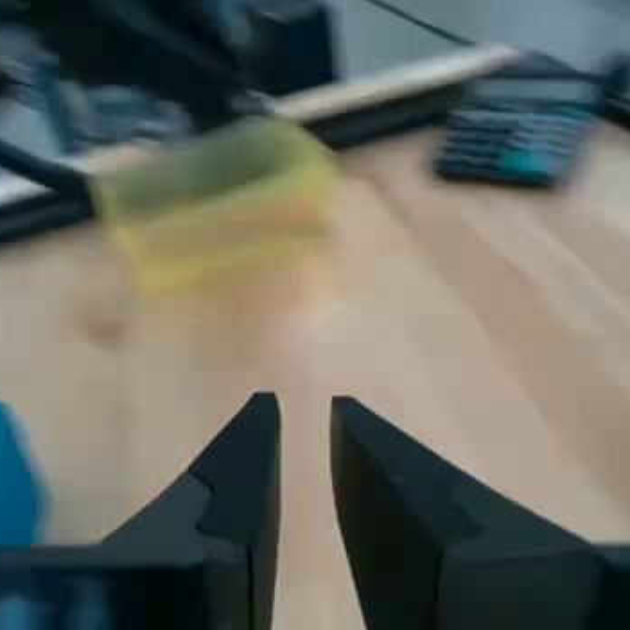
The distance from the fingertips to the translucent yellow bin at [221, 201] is 375mm.
